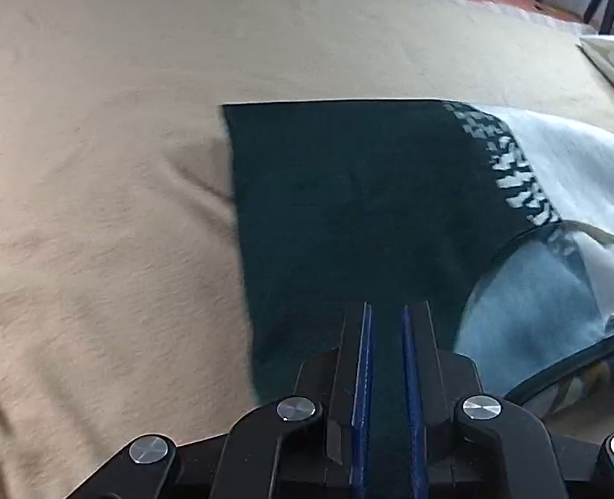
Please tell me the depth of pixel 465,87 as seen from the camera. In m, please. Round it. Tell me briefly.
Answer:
It's roughly 0.33 m from the lens.
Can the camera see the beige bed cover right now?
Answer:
Yes.
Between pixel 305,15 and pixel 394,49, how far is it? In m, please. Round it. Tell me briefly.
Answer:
It comes to 0.08 m.
